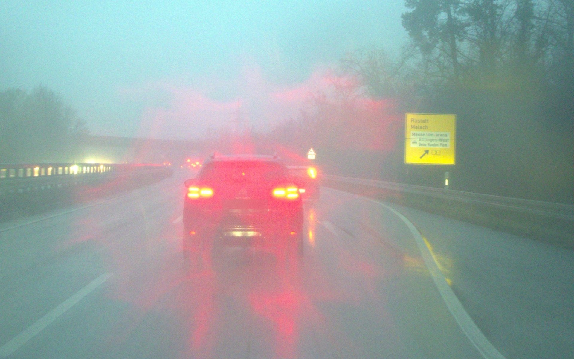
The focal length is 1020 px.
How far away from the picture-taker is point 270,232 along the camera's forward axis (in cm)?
1411

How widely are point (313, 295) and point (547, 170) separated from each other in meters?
32.5

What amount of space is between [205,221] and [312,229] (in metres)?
1.49

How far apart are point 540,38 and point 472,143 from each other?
5.33 meters

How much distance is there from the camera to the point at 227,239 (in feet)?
46.2

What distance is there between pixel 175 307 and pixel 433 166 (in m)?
32.2

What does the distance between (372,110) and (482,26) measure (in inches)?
236

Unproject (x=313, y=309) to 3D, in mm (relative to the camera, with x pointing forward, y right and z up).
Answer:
(14053, 388, -1818)

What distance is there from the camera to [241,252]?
46.0 ft

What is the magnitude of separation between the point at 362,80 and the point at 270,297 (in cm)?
3189

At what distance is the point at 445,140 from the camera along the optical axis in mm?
45103

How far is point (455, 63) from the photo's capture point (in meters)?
44.8

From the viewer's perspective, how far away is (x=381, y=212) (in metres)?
45.3

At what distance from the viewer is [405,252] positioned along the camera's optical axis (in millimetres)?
45291

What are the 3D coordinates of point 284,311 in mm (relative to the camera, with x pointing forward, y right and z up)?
(14101, -7, -1857)

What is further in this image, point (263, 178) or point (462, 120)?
point (462, 120)

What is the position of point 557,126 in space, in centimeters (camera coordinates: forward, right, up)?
(4415, 1174, 211)

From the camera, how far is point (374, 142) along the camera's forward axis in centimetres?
4539

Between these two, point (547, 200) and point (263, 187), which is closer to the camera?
point (263, 187)

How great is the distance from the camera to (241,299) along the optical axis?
14.0 meters
